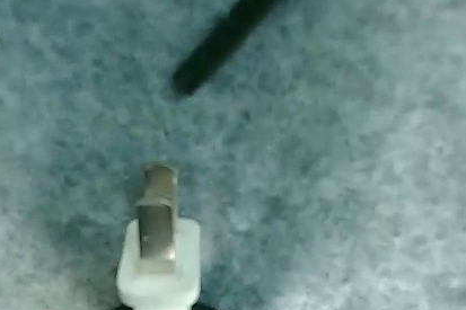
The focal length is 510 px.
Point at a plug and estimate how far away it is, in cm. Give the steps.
Location: (160, 271)
Edge pixels: (117, 281), (200, 281)
Size in pixels = 200 - 117 = 83 px
True size ≈ 1.3 cm
Depth = focal length · true size / size in pixels = 510 · 1.3 / 83 = 8.0 cm
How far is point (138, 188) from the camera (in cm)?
8.3
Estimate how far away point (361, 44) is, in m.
0.068
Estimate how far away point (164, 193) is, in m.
0.075
